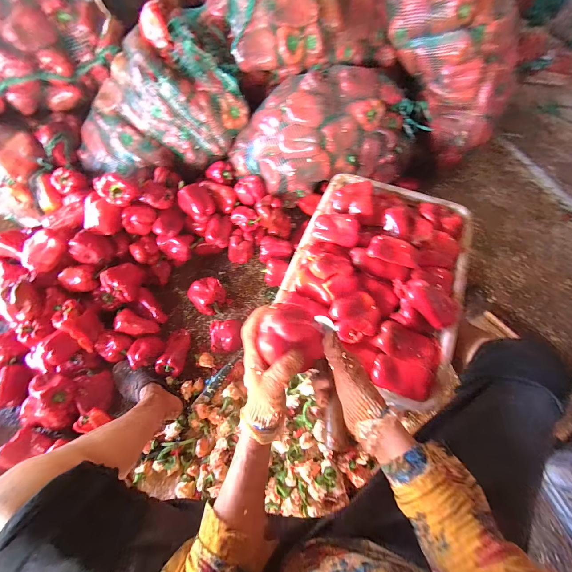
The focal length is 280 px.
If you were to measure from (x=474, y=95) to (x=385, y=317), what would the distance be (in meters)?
0.73

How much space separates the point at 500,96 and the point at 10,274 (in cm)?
162.0

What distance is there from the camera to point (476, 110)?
81.8 centimetres

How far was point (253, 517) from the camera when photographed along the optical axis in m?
0.32

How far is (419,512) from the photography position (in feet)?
1.01

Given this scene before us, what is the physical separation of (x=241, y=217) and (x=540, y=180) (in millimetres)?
974

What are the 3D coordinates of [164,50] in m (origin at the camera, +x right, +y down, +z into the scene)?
(-0.358, -0.692, 0.814)

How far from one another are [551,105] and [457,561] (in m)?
1.36

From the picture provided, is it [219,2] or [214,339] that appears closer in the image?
[214,339]

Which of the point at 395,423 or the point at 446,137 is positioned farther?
the point at 446,137

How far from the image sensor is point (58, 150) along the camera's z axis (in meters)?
0.94

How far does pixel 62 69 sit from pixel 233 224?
71.3 centimetres

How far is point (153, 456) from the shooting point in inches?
27.16

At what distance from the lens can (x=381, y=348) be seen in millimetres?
537

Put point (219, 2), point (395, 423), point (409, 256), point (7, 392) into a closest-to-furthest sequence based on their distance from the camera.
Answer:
point (395, 423)
point (409, 256)
point (7, 392)
point (219, 2)

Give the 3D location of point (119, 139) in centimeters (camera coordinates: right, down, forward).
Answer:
(-53.1, -46.7, 88.8)

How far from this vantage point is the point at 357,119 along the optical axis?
0.77 metres

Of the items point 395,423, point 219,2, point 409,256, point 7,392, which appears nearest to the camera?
point 395,423

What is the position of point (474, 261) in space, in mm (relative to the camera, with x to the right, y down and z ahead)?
(597, -79, 888)

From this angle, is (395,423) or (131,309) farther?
(131,309)

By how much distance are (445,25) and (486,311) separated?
0.77 meters

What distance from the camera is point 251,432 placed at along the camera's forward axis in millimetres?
351

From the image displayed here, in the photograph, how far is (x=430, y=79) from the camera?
83.0 cm
